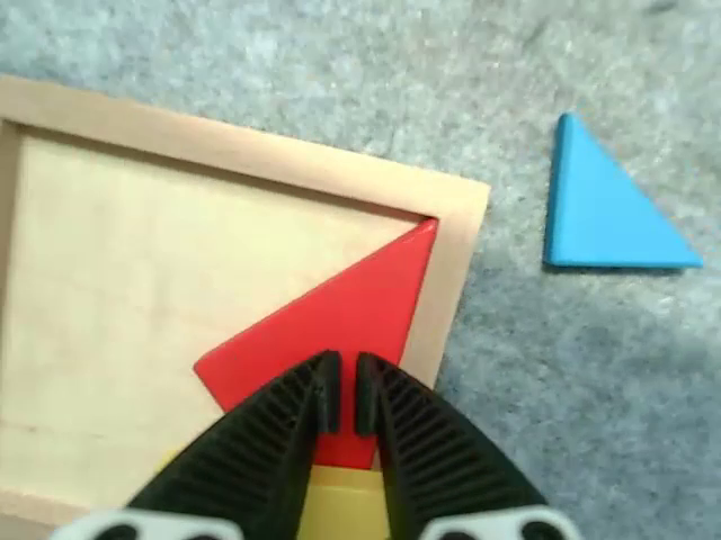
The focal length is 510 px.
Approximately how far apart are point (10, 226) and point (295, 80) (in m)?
0.077

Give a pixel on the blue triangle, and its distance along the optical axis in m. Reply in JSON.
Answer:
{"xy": [604, 213], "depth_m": 0.115}

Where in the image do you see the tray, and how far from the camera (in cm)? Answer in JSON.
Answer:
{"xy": [225, 141], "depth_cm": 11.5}

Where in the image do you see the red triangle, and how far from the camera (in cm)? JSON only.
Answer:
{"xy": [338, 322], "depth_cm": 12.2}

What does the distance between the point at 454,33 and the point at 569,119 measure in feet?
0.108

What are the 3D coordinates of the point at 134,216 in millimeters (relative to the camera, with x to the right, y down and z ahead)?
(-58, -13, 124)

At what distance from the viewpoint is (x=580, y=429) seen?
0.443ft

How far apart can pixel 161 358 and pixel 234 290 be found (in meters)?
0.027

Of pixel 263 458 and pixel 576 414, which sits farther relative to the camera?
pixel 576 414

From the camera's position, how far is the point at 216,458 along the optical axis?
0.282 ft

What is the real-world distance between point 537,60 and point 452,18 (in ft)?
0.072

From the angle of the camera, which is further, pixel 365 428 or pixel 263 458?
pixel 365 428

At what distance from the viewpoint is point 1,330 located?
0.128 meters

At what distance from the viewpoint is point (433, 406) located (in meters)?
0.102

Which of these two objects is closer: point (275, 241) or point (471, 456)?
point (471, 456)

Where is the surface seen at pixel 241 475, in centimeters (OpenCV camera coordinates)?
(-2.2, 3.4, 8.4)

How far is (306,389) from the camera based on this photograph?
0.107m

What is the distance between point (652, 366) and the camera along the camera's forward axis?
0.430ft

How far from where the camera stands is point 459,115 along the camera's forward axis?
0.396 ft

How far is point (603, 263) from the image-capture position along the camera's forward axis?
0.385 ft
